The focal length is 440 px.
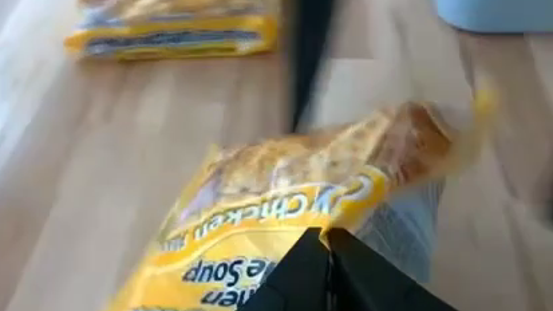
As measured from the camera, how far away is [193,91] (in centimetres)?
26.3

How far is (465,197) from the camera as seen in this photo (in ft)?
0.68

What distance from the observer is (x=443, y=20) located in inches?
11.48

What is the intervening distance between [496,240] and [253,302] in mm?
164

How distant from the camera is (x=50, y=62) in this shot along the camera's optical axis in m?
0.29

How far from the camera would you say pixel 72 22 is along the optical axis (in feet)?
1.03

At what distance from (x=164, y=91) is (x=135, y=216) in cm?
8.6

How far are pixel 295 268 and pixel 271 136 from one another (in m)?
0.16

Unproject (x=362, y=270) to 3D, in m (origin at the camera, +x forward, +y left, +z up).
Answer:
(0.079, -0.016, -0.021)

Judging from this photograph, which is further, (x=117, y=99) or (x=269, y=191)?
(x=117, y=99)

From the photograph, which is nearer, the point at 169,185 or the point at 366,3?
the point at 169,185

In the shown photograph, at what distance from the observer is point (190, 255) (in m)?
0.14

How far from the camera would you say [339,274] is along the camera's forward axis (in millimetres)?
84

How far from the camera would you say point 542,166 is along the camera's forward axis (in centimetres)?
21.5

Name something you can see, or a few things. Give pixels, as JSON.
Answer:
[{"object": "yellow packet", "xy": [301, 219]}]

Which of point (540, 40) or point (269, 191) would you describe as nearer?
point (269, 191)

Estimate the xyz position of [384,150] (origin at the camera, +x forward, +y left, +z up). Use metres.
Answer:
(0.124, -0.031, 0.001)

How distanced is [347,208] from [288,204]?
0.02 meters
